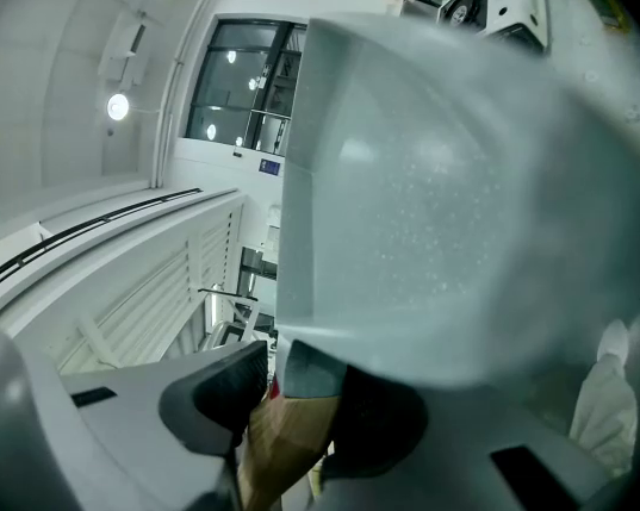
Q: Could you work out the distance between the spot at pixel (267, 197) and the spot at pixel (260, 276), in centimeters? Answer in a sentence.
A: The straight-line distance between the spot at pixel (267, 197) and the spot at pixel (260, 276) is 230.4 cm.
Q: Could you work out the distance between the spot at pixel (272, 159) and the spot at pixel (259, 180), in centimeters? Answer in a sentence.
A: The straight-line distance between the spot at pixel (272, 159) and the spot at pixel (259, 180) is 57.3 cm.
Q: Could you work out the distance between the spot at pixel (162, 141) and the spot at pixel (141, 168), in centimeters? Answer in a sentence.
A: The straight-line distance between the spot at pixel (162, 141) and the spot at pixel (141, 168) is 86.1 cm.
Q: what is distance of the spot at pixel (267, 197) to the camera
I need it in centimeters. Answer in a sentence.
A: From the lens, the spot at pixel (267, 197) is about 396.9 cm away.
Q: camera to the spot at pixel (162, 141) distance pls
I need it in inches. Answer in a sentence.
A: The depth of the spot at pixel (162, 141) is 112.7 in.
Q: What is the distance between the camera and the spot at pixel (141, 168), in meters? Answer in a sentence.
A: The spot at pixel (141, 168) lies at roughly 2.845 m from the camera.
